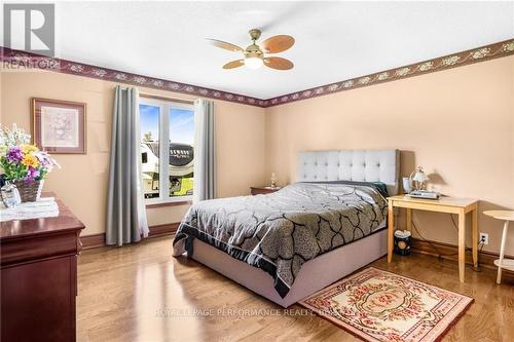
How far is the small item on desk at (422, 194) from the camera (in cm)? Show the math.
Opposite edges: (409, 193), (440, 195)
Actual size ≈ 35.6 cm
Size in pixels = sqrt((440 - 409)^2 + (195 - 193)^2) = 31 px
Focal length ≈ 270 px
Depth = focal length * actual size / size in pixels = 270 * 35.6 / 31 = 310.1 cm
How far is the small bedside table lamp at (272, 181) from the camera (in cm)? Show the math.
Opposite edges: (274, 172), (267, 189)
Actual size ≈ 35.0 cm
Size in pixels = sqrt((274 - 267)^2 + (189 - 172)^2) = 18 px
Depth = focal length * actual size / size in pixels = 270 * 35.0 / 18 = 525.0 cm
